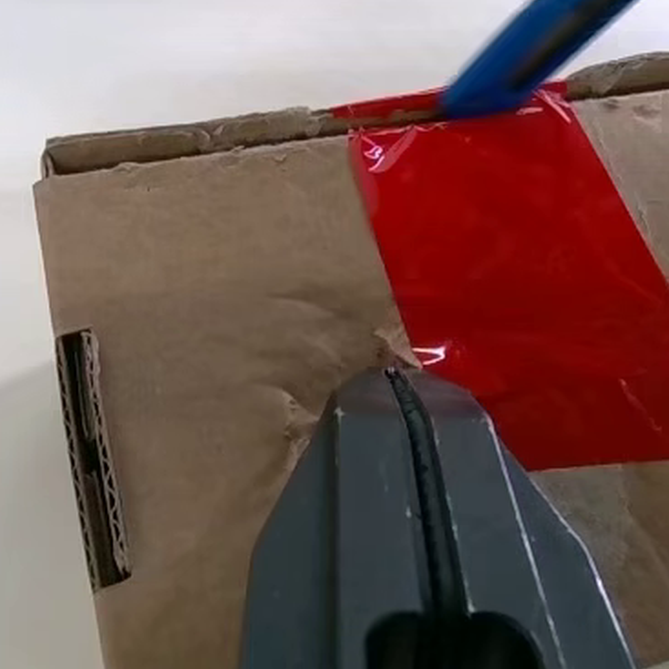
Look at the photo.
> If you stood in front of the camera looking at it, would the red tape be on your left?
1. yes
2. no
1
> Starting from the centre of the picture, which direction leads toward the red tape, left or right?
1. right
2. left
1
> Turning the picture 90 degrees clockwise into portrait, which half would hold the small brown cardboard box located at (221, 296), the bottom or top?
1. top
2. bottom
1
